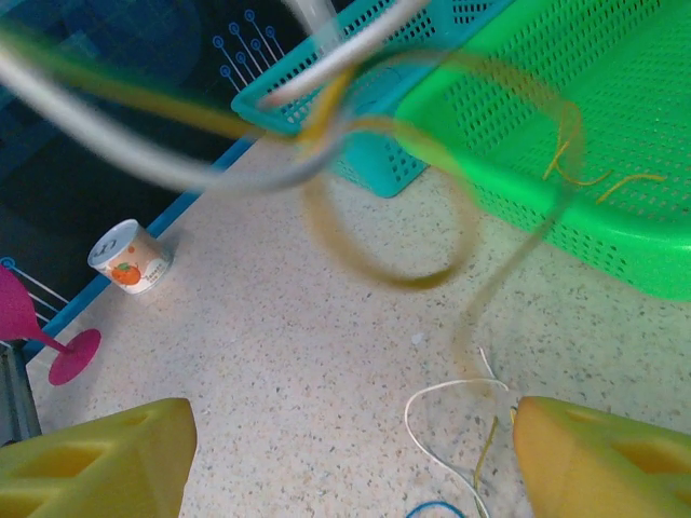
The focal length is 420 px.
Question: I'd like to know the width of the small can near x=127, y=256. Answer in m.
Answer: Around 0.088m across.

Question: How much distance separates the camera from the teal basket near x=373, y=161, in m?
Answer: That's 0.368m.

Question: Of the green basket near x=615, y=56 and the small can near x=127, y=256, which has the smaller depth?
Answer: It looks like the green basket is nearer.

